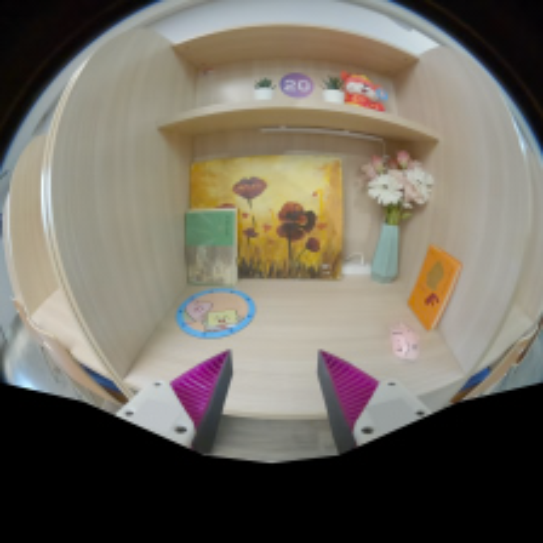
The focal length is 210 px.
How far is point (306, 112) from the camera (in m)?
0.40
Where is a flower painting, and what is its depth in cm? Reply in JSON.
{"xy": [289, 207], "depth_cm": 63.0}
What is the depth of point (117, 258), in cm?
33.7
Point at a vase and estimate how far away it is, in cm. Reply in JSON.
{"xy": [386, 258], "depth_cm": 59.6}
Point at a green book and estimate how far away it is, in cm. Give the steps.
Pixel: (209, 233)
Opposite edges: (210, 209), (210, 284)
Size in the image = 284 - 209 = 75 px
Physical size ≈ 23.8 cm
Depth = focal length * physical size / size in the image = 210 * 23.8 / 75 = 66.6 cm
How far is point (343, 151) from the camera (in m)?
0.60
